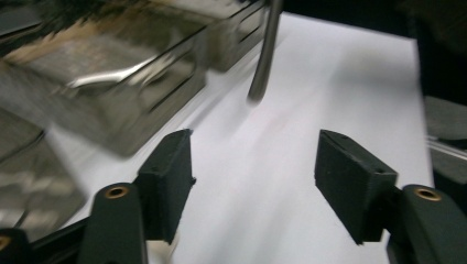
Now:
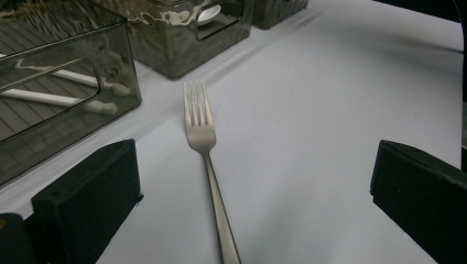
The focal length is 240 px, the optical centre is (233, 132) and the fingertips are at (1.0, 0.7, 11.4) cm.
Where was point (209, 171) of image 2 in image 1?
out of view
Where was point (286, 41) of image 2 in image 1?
[245, 85]
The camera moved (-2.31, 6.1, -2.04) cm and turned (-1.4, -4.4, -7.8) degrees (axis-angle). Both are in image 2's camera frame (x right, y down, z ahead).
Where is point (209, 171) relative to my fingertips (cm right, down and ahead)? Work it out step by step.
Match in image 1: out of view, so can't triangulate
Estimated depth ≈ 17.7 cm
Right of the camera = (x − centre x) × depth / focal length = (209 − 233) × 17.7 / 240 = -1.8 cm
Down from the camera = (y − centre y) × depth / focal length = (171 − 132) × 17.7 / 240 = 2.9 cm
Offset = (right, down, depth) − fingertips = (-1.8, 2.9, 17.7) − (1.0, 0.7, 11.4) = (-2.8, 2.2, 6.3) cm
Would the fingertips close on that exact spot? no
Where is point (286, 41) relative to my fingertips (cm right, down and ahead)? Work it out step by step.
Match in image 1: (245, 85)
Lens distortion: small
Without the rotation = (245, 85) rotated by (1.4, 4.4, 7.8) degrees = (270, 82)
Parallax in y = 82 − 41 = 41 px
Pixels from centre = 82 − 132 = -50 px
Depth = (focal length × move down − pixels from centre × move ahead) / parallax = (240 × 6.1 − (-50) × (-2.04)) / 41 = (1464 − 102) / 41 = 1362 / 41 = 33.2 cm
Right of the camera = (x − centre x) × depth / focal length = (286 − 233) × 33.2 / 240 = 7.3 cm
Down from the camera = (y − centre y) × depth / focal length = (41 − 132) × 33.2 / 240 = -12.6 cm
Offset = (right, down, depth) − fingertips = (7.3, -12.6, 33.2) − (1.0, 0.7, 11.4) = (6.3, -13.3, 21.8) cm
Would the fingertips close on that exact spot? no
